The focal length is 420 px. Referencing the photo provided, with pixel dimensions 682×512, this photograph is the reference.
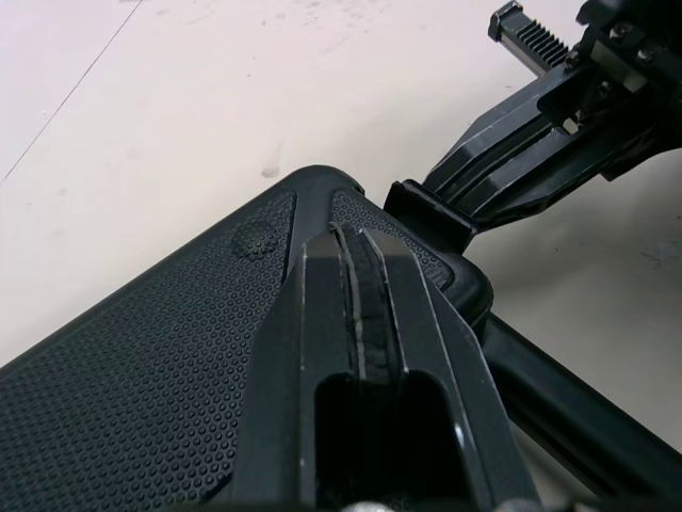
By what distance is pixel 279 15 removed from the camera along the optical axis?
32.0 cm

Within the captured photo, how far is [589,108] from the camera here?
13.2 centimetres

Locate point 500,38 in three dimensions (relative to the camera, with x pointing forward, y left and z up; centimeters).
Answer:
(16.1, -6.2, 8.3)

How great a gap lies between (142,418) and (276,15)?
319 millimetres

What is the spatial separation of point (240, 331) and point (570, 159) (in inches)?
4.33

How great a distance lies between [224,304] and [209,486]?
40 millimetres

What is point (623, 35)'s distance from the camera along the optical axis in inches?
4.65

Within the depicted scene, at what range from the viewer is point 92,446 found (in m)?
0.087

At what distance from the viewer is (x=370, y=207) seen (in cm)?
11.7

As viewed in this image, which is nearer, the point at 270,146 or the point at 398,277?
the point at 398,277

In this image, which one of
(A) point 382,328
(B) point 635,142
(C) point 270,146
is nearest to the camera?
(A) point 382,328

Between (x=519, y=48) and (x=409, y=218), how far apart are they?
8.0 cm

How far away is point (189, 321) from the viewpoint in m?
0.101

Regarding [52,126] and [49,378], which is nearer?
[49,378]

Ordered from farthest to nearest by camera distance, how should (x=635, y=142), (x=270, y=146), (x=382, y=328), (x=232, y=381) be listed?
(x=270, y=146), (x=635, y=142), (x=232, y=381), (x=382, y=328)

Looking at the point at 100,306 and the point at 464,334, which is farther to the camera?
the point at 100,306

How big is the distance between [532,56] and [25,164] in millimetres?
277

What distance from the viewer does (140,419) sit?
0.089m

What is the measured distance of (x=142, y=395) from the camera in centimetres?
9.2

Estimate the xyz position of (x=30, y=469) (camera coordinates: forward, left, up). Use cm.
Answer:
(8.6, 6.4, -4.5)

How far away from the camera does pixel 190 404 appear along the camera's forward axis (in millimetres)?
89

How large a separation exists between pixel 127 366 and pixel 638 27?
0.528 feet

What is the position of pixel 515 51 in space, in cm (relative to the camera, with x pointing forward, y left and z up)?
(15.5, -6.5, 7.5)
